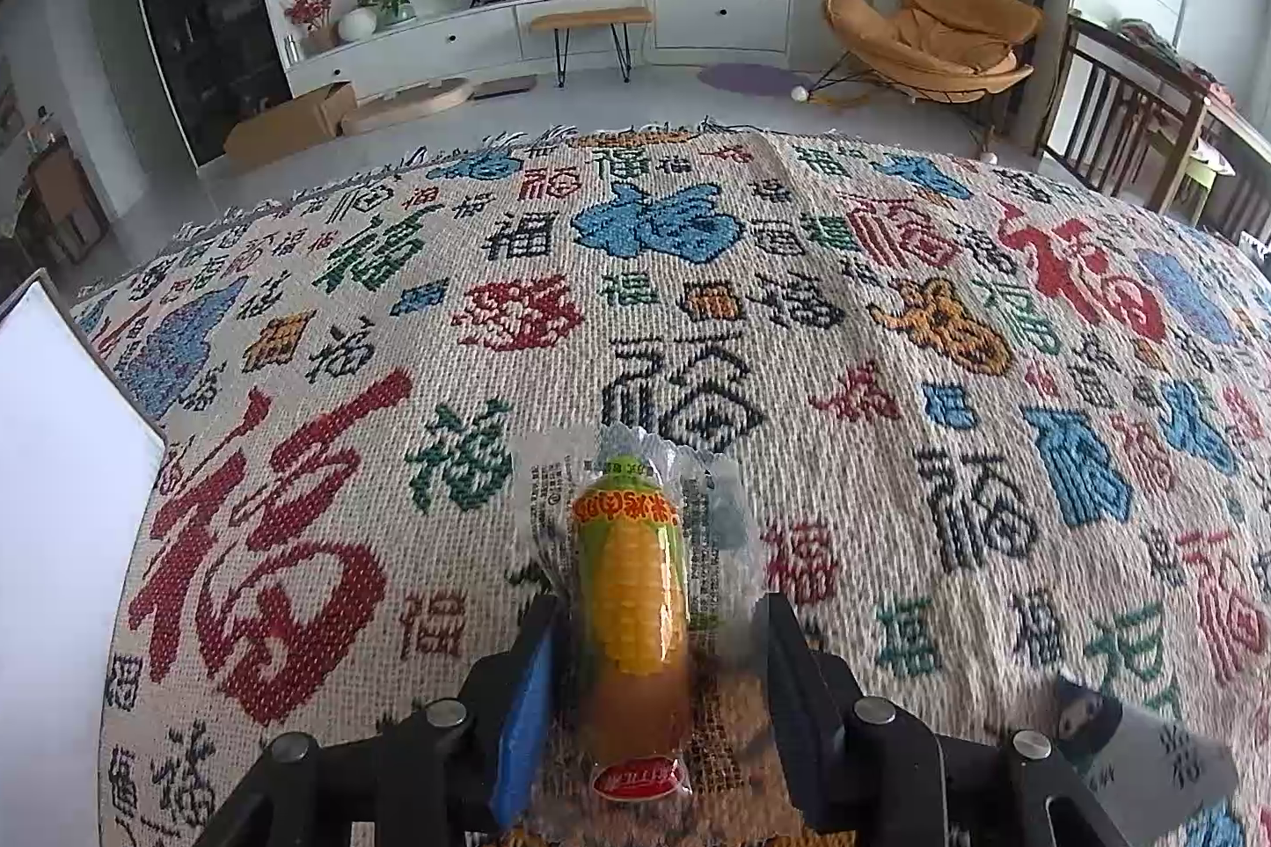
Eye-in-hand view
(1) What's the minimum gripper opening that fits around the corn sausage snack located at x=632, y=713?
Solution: about 21 mm
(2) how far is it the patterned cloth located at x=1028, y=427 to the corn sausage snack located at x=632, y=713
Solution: about 157 mm
